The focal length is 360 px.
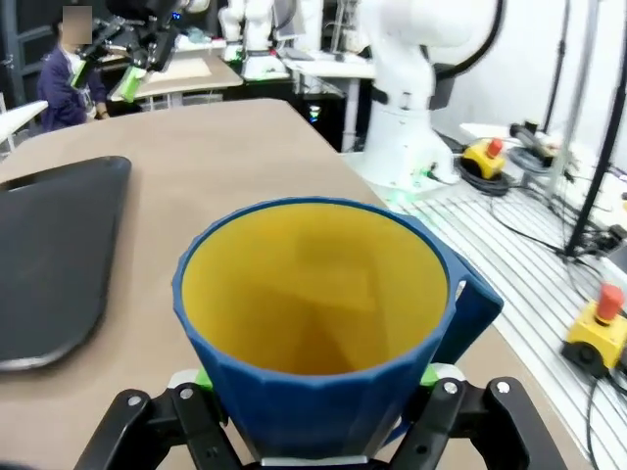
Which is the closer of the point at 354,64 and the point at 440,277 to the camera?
the point at 440,277

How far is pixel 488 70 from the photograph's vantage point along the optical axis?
1.950 m

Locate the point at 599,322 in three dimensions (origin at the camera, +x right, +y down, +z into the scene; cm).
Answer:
(35.9, 10.2, 33.2)

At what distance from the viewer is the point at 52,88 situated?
1.454 meters

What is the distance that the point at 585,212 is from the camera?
41.8 centimetres

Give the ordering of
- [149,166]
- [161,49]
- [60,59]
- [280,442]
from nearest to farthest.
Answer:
[280,442] < [161,49] < [149,166] < [60,59]

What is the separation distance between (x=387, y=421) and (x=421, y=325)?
0.032 meters

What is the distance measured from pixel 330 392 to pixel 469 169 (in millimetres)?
812

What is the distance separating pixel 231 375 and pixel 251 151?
0.437 meters

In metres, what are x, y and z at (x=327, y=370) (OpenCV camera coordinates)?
(0.007, 0.058, 0.154)

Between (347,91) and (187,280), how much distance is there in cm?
188.9

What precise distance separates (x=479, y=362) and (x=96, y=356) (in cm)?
25.6

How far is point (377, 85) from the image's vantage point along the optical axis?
611mm

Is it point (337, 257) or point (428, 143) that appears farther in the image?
point (428, 143)

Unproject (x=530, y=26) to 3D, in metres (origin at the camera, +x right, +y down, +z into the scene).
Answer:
(1.278, -1.262, 1.521)

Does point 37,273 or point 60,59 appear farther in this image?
point 60,59

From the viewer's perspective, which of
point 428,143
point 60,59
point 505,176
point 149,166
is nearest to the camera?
point 149,166

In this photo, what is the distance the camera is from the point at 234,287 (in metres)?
0.118

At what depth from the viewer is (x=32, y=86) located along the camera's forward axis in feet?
10.585

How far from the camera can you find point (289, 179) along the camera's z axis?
0.409 m

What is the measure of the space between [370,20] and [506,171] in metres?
0.484

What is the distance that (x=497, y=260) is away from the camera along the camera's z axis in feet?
1.737

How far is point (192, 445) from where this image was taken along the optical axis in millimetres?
76
